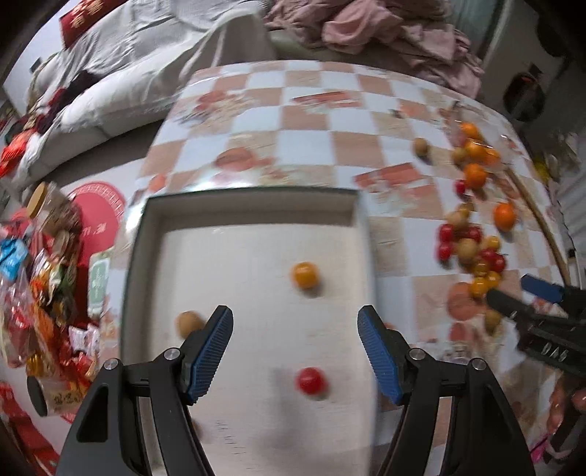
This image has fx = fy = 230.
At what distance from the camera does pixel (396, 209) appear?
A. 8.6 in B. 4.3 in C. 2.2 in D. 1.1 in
A. 8.6 in
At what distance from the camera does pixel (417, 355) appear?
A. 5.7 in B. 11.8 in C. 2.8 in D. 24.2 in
C. 2.8 in
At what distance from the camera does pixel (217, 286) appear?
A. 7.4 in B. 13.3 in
A. 7.4 in
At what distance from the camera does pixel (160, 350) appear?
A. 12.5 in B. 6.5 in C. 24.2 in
B. 6.5 in
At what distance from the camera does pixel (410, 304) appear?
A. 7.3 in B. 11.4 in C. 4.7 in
A. 7.3 in
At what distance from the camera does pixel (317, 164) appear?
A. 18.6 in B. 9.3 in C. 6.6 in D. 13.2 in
B. 9.3 in
